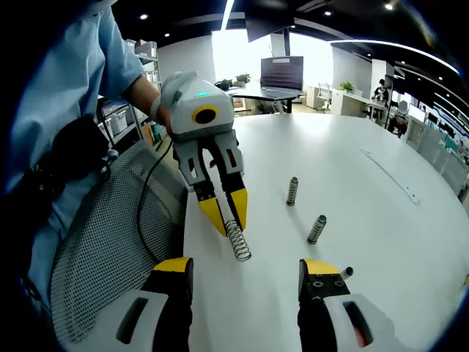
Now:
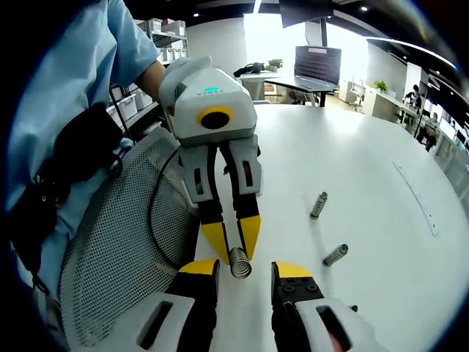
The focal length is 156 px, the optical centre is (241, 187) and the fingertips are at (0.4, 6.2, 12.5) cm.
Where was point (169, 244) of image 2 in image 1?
[157, 247]
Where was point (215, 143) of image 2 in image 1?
[203, 137]
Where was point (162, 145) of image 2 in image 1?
[145, 156]
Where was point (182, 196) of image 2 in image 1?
[165, 206]
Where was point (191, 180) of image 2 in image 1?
[186, 168]
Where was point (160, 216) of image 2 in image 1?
[147, 221]
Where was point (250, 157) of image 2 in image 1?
[231, 145]
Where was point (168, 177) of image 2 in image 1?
[152, 188]
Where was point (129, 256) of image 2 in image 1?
[119, 257]
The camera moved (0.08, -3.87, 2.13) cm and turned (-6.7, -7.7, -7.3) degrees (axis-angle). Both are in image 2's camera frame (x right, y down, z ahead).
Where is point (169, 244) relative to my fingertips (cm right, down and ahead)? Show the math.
Match in image 1: (157, 247)
Lens distortion: large, but it has little effect on this depth
With the camera's turn undone = (157, 247) rotated by (6.7, 7.7, 7.3) degrees = (179, 215)
Shift in y = 215 − 244 = -29 px
Pixels from centre = 215 − 187 = 28 px
Depth = (focal length × move down − pixels from centre × move ahead) ÷ shift = (156 × (-3.87) − 28 × 2.13) ÷ (-29) = (-603.72 − 59.64) ÷ (-29) = -663.36 ÷ (-29) = 22.9 cm
Right of the camera ≈ -12.1 cm
Down from the camera ≈ 9.6 cm
From the fingertips = (right, down, depth) − fingertips = (-12.1, 9.6, 22.9) − (0.4, 6.2, 12.5) = (-12.5, 3.4, 10.4) cm
Between the fingers? no
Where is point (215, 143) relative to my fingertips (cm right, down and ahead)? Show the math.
Match in image 1: (203, 137)
Lens distortion: too large to triangulate
Estimated depth ≈ 15.6 cm
Right of the camera ≈ -2.8 cm
Down from the camera ≈ -4.6 cm
From the fingertips = (right, down, depth) − fingertips = (-2.8, -4.6, 15.6) − (0.4, 6.2, 12.5) = (-3.2, -10.8, 3.1) cm
Between the fingers? no
